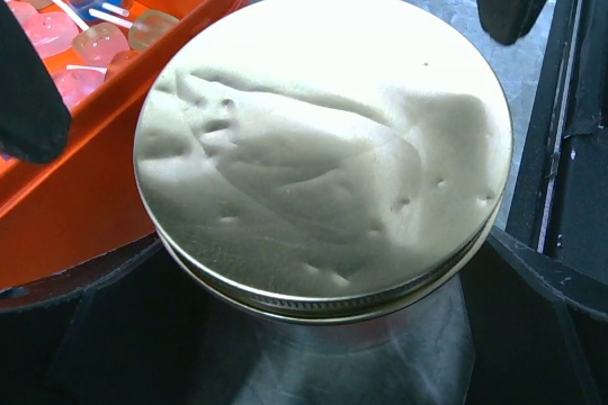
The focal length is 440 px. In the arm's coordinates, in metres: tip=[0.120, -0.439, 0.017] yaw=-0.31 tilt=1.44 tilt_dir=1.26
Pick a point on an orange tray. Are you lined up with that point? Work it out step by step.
Orange tray: pixel (70, 209)
Where the gripper would land if lowered vertically: (340, 219)
Gap right in the picture: about -0.069 m
Gap up in the picture: about -0.014 m, after correcting for the viewing angle (in raw pixels, the point is above the landing spot)
Picture right, in the arm's axes = (cos(yaw), sin(yaw)) = (cos(-0.31), sin(-0.31)) = (0.952, -0.305)
Picture up, in the arm's axes = (-sin(yaw), cos(yaw)) = (0.305, 0.952)
Move = gap right * picture right + gap up * picture up = -0.069 * (0.952, -0.305) + (-0.014) * (0.305, 0.952) = (-0.070, 0.008) m
New position = tip + move = (0.120, -0.439) + (-0.070, 0.008) = (0.050, -0.431) m
Distance to move = sqrt((-0.070)^2 + 0.008^2) = 0.070 m
Lined up (within 0.02 m)? 0.070 >= 0.02, so no
